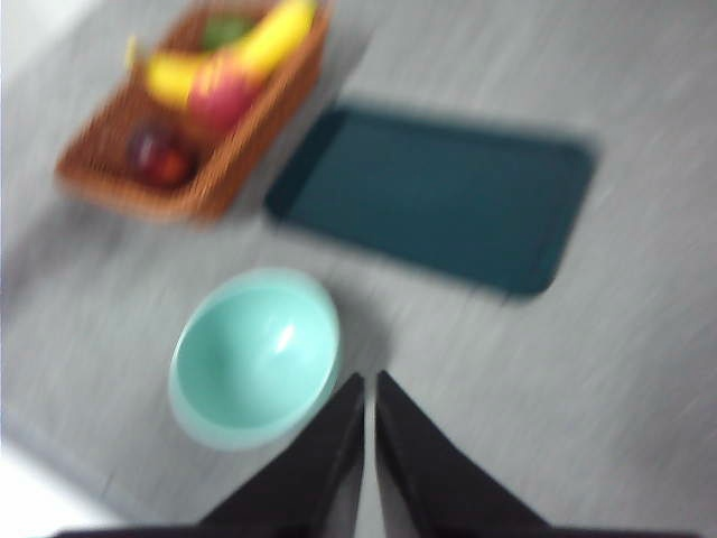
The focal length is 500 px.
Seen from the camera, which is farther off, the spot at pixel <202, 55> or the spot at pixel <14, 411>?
My answer is the spot at pixel <202, 55>.
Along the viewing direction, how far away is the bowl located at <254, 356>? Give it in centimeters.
Its depth is about 39.6 cm.
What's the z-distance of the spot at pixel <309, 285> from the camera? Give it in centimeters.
It's 42.6 cm away.
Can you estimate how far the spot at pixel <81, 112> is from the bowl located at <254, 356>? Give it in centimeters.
It comes to 45.3 cm.
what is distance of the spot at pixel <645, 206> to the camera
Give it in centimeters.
About 38.5 cm.
